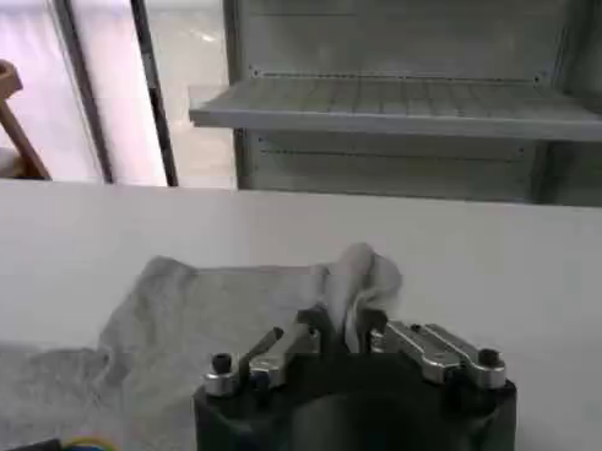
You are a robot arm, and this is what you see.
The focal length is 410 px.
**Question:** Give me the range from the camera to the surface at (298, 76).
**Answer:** 45.6 in

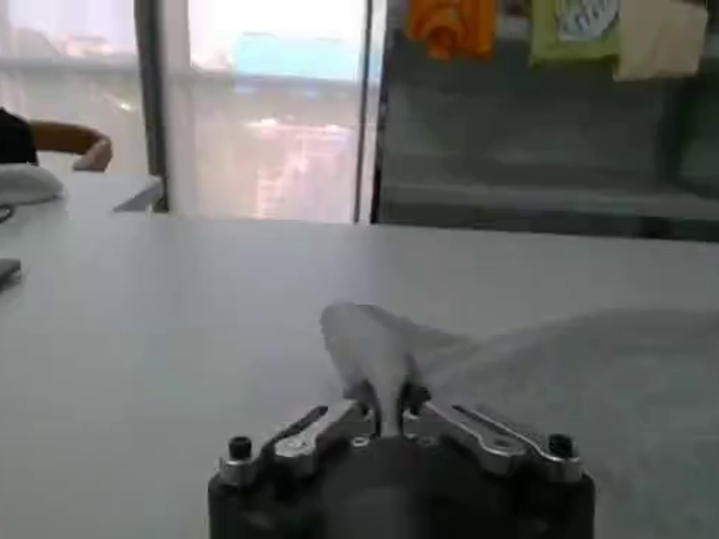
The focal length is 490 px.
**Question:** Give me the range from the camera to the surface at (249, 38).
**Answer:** 60.3 in

